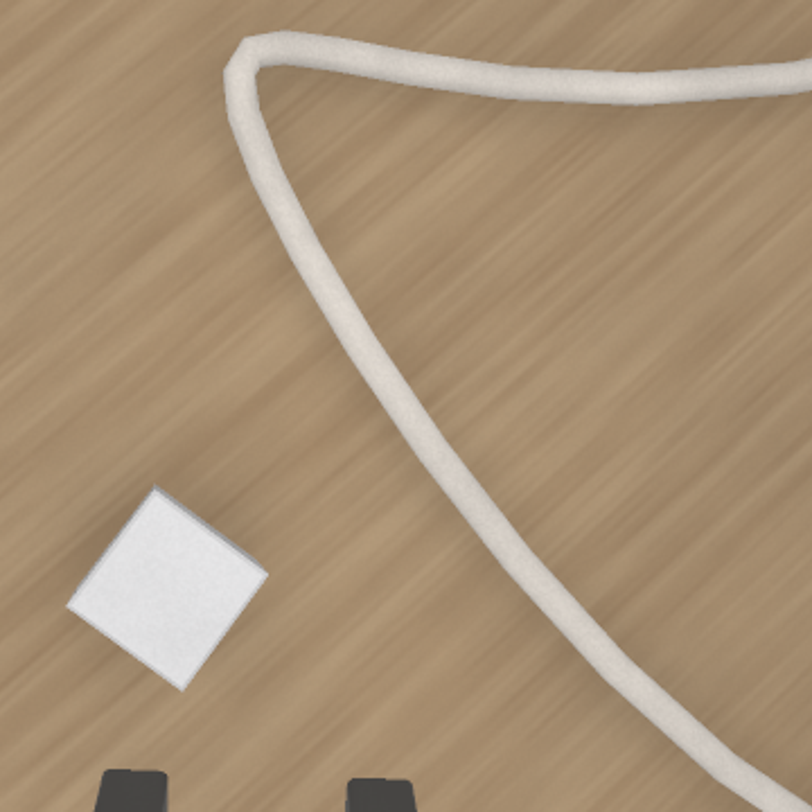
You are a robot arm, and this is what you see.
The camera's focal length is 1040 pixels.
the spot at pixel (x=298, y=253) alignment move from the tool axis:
1 centimeter to the right, 6 centimeters up
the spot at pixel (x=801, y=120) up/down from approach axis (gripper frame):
8 centimeters up
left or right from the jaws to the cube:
left
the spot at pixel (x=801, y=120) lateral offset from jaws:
12 centimeters to the right
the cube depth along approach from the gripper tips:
5 centimeters
